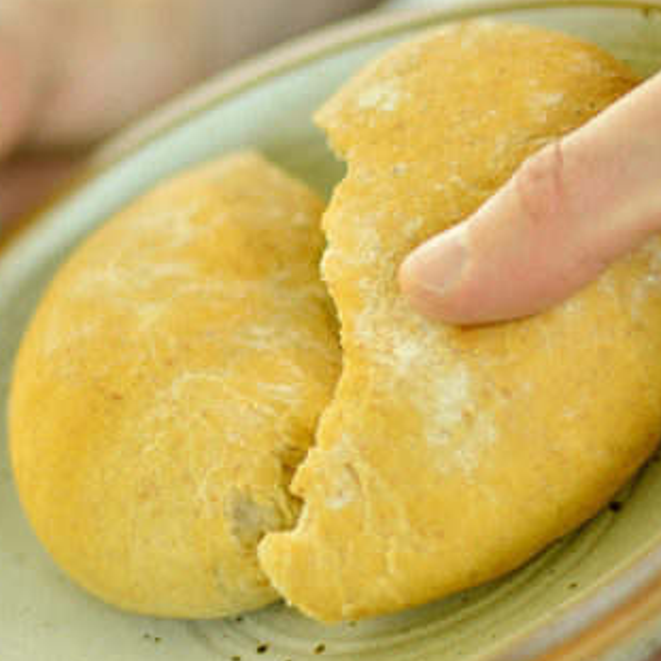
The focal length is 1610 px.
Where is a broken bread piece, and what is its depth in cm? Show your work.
Pixel: (472, 392)
Edges: (430, 600), (519, 26)
Size in pixels = sqrt((519 - 430)^2 + (600 - 26)^2) = 581 px
Physical size ≈ 9.8 cm
Depth = focal length * physical size / size in pixels = 1610 * 9.8 / 581 = 27.2 cm
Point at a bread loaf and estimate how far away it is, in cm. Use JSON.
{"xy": [362, 411], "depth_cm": 27.3}
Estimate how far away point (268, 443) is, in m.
0.290
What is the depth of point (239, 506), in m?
0.290
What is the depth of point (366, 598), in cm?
27.2
